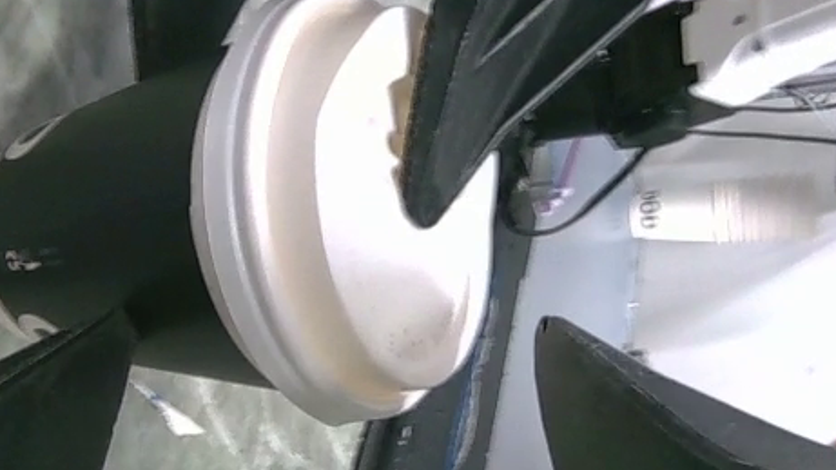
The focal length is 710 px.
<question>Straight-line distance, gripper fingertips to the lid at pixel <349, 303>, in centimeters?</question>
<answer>about 2.4 cm</answer>
